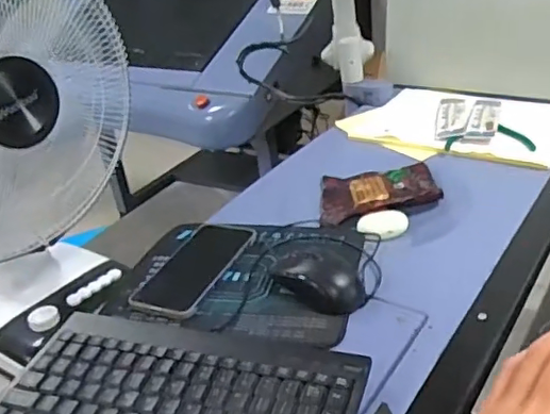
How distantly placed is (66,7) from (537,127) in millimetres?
748

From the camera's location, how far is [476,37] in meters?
1.021

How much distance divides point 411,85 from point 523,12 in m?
0.232

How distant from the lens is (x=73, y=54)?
967 mm

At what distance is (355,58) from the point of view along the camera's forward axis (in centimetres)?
108.8

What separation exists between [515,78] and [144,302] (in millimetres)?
738

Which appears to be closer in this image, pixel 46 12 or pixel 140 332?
pixel 140 332

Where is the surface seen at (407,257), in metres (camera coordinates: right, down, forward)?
(0.149, 0.056, 0.665)

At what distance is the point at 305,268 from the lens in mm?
631

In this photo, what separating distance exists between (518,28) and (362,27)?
0.279m

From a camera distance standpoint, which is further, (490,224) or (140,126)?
(140,126)

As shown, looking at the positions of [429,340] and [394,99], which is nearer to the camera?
[429,340]

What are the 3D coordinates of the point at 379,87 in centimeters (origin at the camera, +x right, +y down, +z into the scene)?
(19.2, -22.0, 109.0)

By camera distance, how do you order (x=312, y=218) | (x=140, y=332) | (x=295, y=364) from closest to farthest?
1. (x=295, y=364)
2. (x=140, y=332)
3. (x=312, y=218)

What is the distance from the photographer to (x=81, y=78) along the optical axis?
99.4cm

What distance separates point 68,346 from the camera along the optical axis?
55.4cm

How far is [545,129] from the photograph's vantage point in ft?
2.921

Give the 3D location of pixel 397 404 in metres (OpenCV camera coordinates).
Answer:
(0.099, 0.160, 0.483)

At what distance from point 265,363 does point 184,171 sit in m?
2.443

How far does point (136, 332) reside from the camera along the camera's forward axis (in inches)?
22.14

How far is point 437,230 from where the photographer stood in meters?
0.723

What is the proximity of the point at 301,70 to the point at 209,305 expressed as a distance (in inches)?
52.77

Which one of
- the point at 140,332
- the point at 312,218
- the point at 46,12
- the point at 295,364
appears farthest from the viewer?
the point at 46,12
